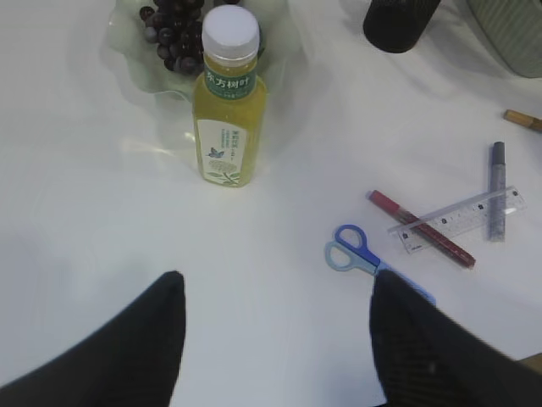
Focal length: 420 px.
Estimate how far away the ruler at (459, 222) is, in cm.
46.2
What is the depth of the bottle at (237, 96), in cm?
35.0
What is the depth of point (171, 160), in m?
0.47
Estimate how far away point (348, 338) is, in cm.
41.0
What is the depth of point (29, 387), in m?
0.07
